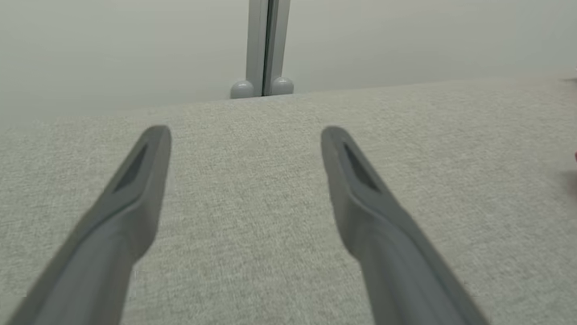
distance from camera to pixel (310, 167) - 253 mm
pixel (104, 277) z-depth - 66 mm
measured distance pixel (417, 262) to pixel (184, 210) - 161 mm
